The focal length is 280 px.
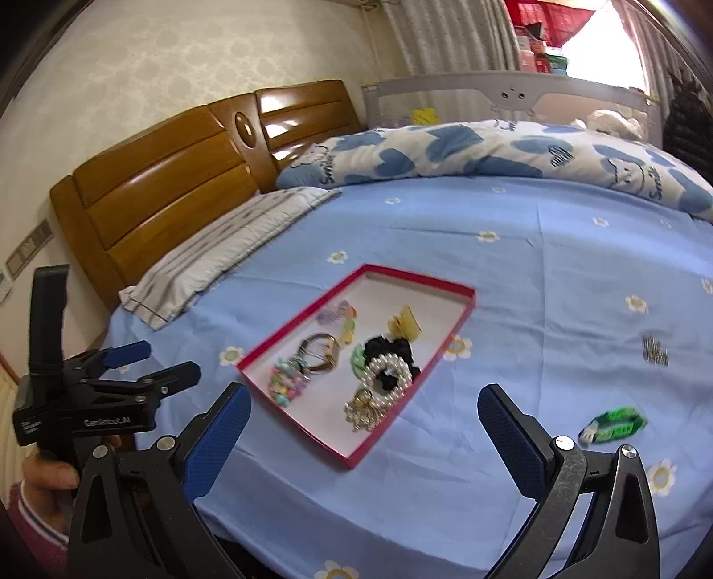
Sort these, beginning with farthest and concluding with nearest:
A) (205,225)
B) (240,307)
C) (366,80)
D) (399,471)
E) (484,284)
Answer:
(366,80), (205,225), (240,307), (484,284), (399,471)

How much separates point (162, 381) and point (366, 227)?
0.60 meters

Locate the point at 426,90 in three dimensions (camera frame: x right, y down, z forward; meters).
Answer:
(0.389, -1.310, 1.259)

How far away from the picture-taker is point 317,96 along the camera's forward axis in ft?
4.12

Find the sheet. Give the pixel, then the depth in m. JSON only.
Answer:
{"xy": [557, 276], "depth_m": 0.373}

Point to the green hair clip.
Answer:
[617, 426]

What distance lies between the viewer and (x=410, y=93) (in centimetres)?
132.2

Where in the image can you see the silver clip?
(655, 350)

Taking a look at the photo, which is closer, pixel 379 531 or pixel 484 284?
pixel 379 531

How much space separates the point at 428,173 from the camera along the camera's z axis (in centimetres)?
87.7

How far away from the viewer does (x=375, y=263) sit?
1.728 feet

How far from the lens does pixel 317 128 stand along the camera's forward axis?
1.31 meters

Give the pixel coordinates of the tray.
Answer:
[459,312]

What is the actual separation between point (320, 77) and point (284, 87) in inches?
14.03

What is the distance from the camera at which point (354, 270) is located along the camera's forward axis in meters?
0.48

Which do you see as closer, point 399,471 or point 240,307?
point 399,471

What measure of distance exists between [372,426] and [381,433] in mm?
15

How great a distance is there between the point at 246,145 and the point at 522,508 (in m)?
1.40

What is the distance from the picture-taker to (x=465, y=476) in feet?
0.66

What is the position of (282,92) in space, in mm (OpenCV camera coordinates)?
(-421, -1121, 1077)

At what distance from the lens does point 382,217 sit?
69.1 cm
